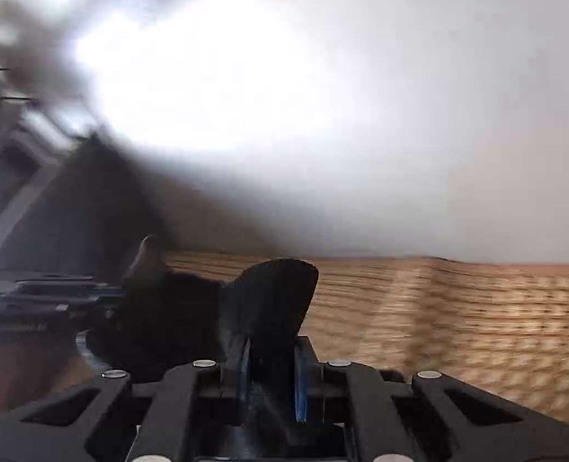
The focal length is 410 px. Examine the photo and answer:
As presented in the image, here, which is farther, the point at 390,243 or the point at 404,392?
the point at 390,243

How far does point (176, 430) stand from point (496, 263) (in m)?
0.296

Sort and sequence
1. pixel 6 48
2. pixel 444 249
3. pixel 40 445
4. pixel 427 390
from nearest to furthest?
pixel 40 445, pixel 427 390, pixel 444 249, pixel 6 48

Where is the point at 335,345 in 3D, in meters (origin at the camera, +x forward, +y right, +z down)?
(0.329, 0.043, 0.095)

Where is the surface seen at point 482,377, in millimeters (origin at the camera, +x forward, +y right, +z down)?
(235, 132, 94)

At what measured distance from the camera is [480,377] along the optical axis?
236 mm

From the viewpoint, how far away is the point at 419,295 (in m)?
0.317

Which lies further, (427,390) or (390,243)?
(390,243)

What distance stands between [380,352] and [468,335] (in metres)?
0.069

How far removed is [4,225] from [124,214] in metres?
0.218

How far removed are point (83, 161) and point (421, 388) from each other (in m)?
0.692

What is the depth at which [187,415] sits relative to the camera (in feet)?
0.224

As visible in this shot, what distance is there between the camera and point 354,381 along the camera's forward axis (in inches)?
3.40

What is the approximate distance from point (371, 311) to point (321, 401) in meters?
0.259

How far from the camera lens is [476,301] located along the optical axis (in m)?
0.282

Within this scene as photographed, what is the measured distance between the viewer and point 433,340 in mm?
280

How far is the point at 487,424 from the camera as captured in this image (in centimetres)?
6.7

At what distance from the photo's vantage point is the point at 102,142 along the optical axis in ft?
2.088

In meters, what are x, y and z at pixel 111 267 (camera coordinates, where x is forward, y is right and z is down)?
(0.661, -0.298, 0.062)

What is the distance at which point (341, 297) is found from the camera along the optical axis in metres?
0.371

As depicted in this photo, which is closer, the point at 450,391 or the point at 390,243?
the point at 450,391

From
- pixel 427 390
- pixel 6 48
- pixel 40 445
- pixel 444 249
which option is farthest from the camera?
pixel 6 48

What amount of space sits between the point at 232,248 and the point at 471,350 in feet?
1.257
